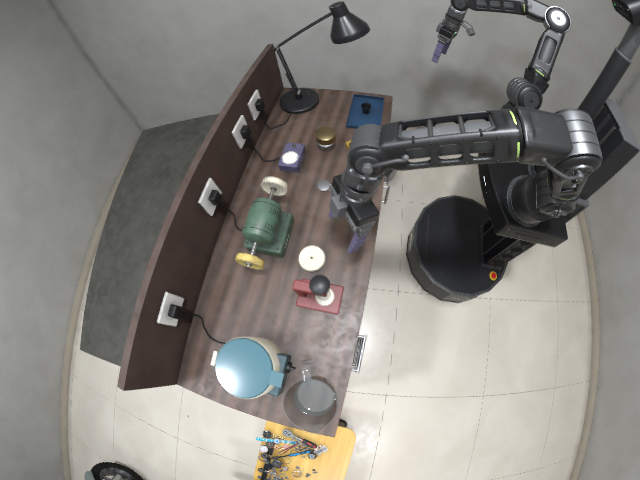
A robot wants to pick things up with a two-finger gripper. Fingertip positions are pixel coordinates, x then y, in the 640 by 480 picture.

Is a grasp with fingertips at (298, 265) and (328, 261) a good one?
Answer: Yes

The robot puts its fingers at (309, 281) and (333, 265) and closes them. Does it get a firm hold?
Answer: No

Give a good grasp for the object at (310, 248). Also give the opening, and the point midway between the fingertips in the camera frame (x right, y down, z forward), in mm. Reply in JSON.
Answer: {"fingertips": [[297, 266], [327, 255]], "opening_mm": 90, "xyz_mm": [-21, 60, 774]}

